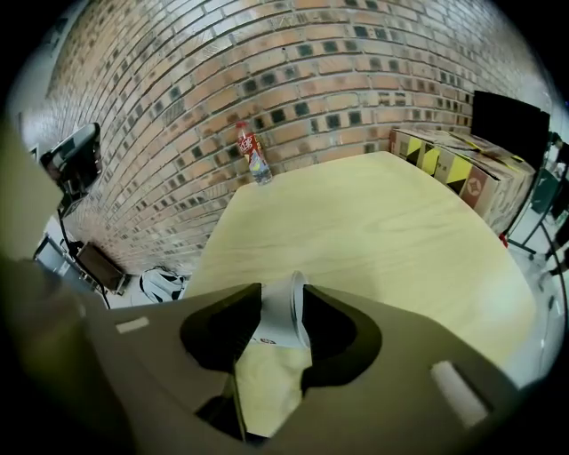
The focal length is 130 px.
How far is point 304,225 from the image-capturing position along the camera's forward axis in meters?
0.22

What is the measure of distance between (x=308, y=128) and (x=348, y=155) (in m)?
0.15

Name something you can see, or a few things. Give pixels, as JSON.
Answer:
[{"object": "cup", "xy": [277, 324]}]

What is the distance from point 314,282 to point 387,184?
0.25 metres

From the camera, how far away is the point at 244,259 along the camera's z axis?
0.682ft

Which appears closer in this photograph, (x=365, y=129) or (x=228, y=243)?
(x=228, y=243)

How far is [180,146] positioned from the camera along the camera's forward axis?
353 millimetres

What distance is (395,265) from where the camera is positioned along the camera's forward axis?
12.7 cm

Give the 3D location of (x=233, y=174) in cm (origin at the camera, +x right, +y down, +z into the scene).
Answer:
(-18.1, -17.1, 43.9)

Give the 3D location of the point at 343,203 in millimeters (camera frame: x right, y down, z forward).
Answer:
(109, -37, 235)

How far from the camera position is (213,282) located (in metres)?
0.19

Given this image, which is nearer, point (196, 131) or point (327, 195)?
point (327, 195)

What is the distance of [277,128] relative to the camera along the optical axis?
34.2 cm

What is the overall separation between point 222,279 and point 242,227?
0.12 m

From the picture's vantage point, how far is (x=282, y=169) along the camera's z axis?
1.409ft

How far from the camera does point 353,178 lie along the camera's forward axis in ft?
0.94

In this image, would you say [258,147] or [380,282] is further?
[258,147]

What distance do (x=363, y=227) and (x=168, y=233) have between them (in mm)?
943
